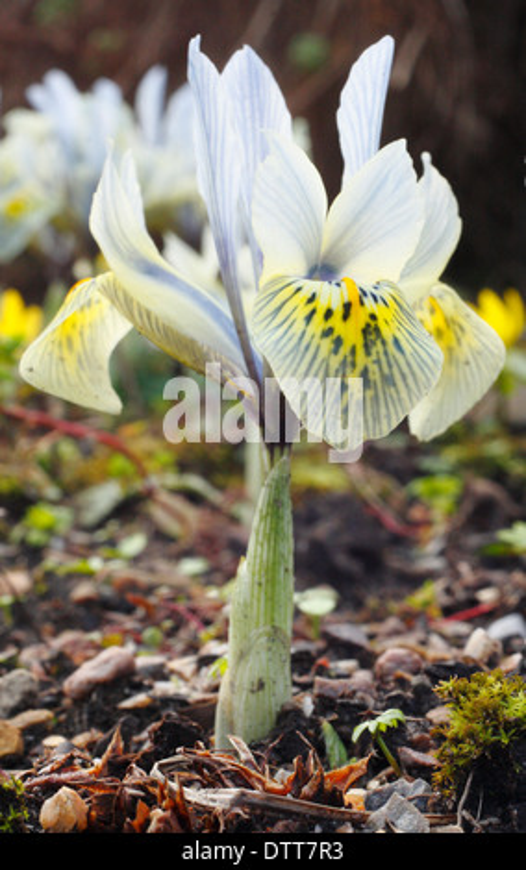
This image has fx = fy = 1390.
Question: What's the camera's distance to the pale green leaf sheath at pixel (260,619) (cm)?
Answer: 20.8 cm.

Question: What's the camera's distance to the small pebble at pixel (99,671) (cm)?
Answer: 24.0 cm.

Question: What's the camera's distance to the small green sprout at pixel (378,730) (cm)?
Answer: 21.0 cm.

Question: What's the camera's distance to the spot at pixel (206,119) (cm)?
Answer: 20.2 cm.

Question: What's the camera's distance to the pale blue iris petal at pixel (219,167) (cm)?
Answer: 20.5 cm.

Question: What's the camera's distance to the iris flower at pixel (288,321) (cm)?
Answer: 18.8 cm.

